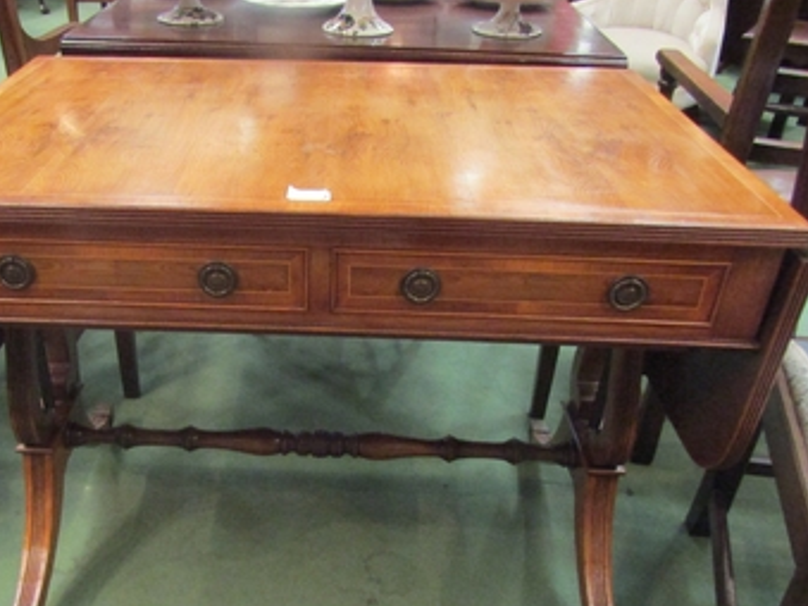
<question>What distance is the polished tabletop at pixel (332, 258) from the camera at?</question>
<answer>35.9 in</answer>
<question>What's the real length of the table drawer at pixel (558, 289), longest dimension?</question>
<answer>16.2 in</answer>
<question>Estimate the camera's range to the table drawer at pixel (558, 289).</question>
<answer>36.3 in</answer>
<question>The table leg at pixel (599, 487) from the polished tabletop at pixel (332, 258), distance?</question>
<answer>22.8 in</answer>
